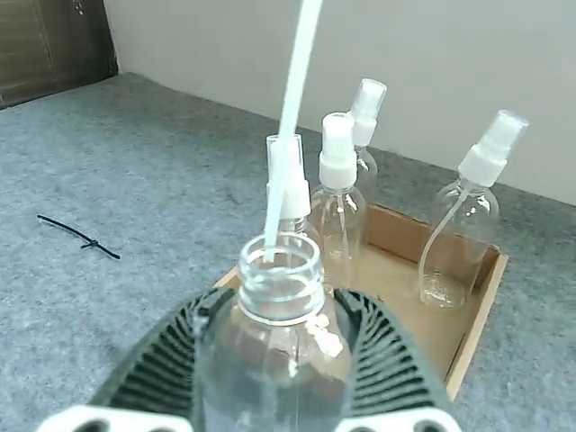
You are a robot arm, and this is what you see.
**Question:** Estimate depth: the point at 364,203. [cm] Reply in plain English.
**Answer:** 26.2 cm, roughly.

**Question:** Next, the distance between the point at 360,112 and the point at 364,203. [cm] Reply in plain English.
**Answer:** Roughly 6.1 cm.

**Question:** For the point at 555,23 and the point at 360,112, how much farther from the camera is the first (cm)? Reply in plain English.
**Answer:** 8.3 cm, approximately.

**Question:** What is the range offset of the point at 8,310 behind the point at 238,337 (cm)? Reply in plain English.
**Answer:** Around 19.3 cm, I think.

**Question:** For my depth test, please say which of the point at 442,226 and the point at 519,33 is the farther object. Reply in plain English.
**Answer:** I'd go with the point at 519,33.

